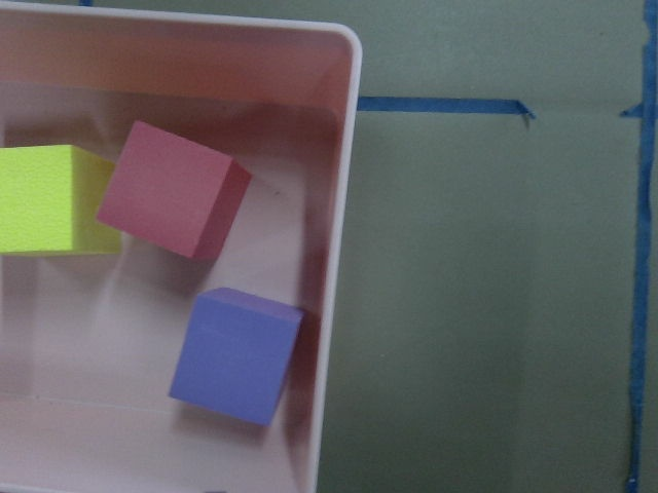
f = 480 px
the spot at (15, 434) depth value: 28.8 cm
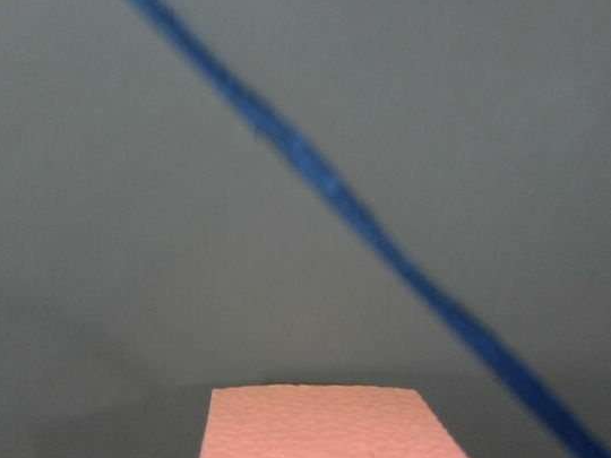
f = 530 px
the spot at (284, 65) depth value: 16.5 cm
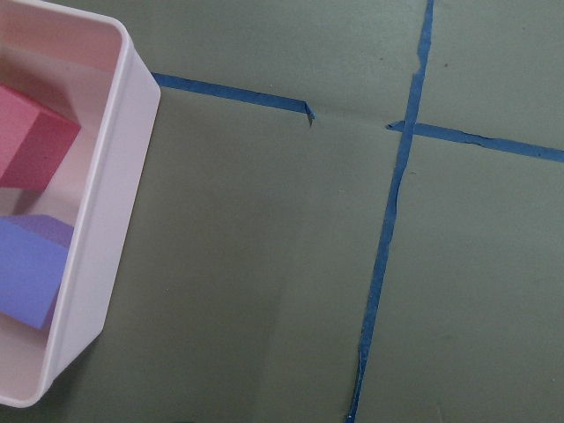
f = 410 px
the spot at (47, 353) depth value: 24.7 cm
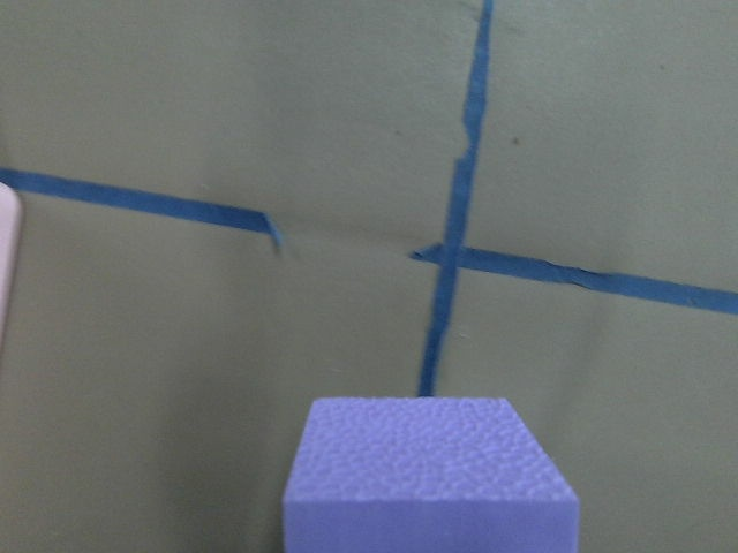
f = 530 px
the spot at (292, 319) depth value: 26.0 cm
